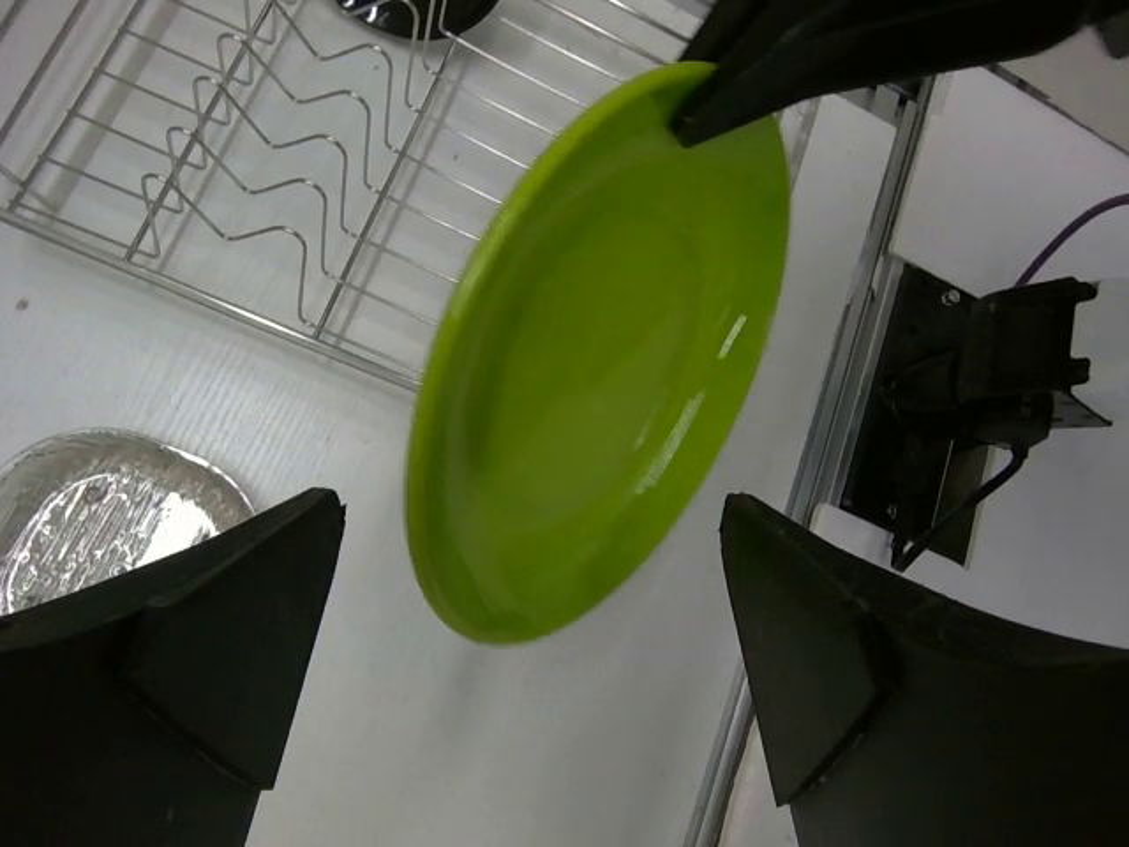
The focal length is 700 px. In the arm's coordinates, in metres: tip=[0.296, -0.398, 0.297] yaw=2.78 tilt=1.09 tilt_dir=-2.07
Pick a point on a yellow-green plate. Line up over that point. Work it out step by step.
Yellow-green plate: at (605, 327)
Spot straight below the gripper: (501, 516)
Error right in the picture ≈ 0.027 m
Error up in the picture ≈ 0.052 m
Picture right, in the arm's axes = (cos(yaw), sin(yaw)) = (cos(2.78), sin(2.78)) = (-0.935, 0.354)
Picture up, in the arm's axes = (-sin(yaw), cos(yaw)) = (-0.354, -0.935)
Move = error right × picture right + error up × picture up = 0.027 × (-0.935, 0.354) + 0.052 × (-0.354, -0.935) = (-0.044, -0.039) m
Target = tip + move = (0.296, -0.398) + (-0.044, -0.039) = (0.252, -0.437) m
Distance to move = √((-0.044)² + (-0.039)²) = 0.059 m
Lined up already (within 0.02 m)? 0.059 ≥ 0.02, so no
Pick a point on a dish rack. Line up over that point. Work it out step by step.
Dish rack: at (300, 168)
Spot straight below the gripper: (501, 516)
Error right in the picture ≈ -0.087 m
Error up in the picture ≈ 0.227 m
Picture right, in the arm's axes = (cos(yaw), sin(yaw)) = (cos(2.78), sin(2.78)) = (-0.935, 0.354)
Picture up, in the arm's axes = (-sin(yaw), cos(yaw)) = (-0.354, -0.935)
Move = error right × picture right + error up × picture up = -0.087 × (-0.935, 0.354) + 0.227 × (-0.354, -0.935) = (0.001, -0.243) m
Target = tip + move = (0.296, -0.398) + (0.001, -0.243) = (0.297, -0.641) m
Distance to move = √(0.001² + (-0.243)²) = 0.243 m
Lined up already (within 0.02 m)? 0.243 ≥ 0.02, so no
